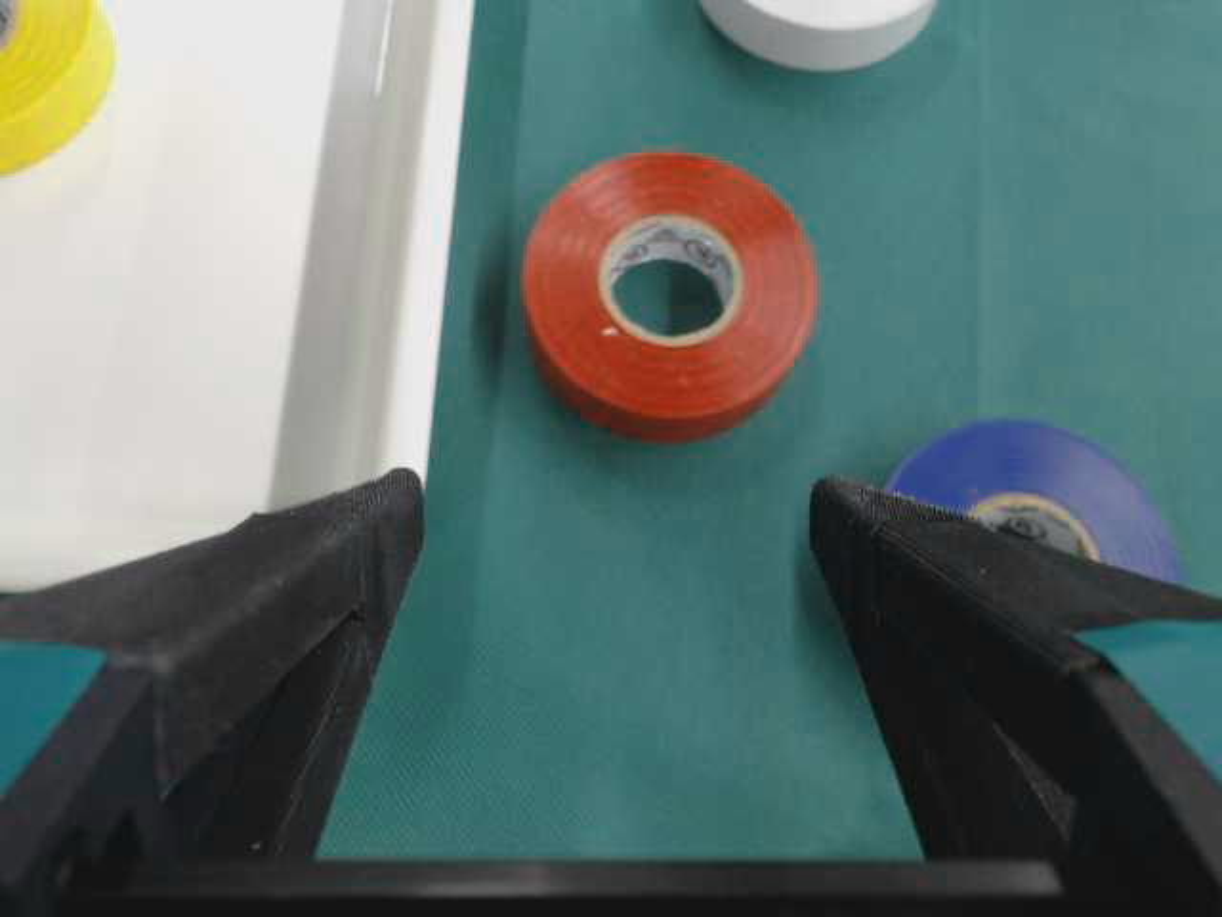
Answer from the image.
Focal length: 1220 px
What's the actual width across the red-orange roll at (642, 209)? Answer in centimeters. 7.4 cm
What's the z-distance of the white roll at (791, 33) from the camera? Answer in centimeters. 33.7 cm
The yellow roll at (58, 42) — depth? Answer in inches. 12.4 in
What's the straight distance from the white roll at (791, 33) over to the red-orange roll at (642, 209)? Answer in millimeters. 73 mm
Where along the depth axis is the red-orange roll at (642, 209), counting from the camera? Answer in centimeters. 31.2 cm
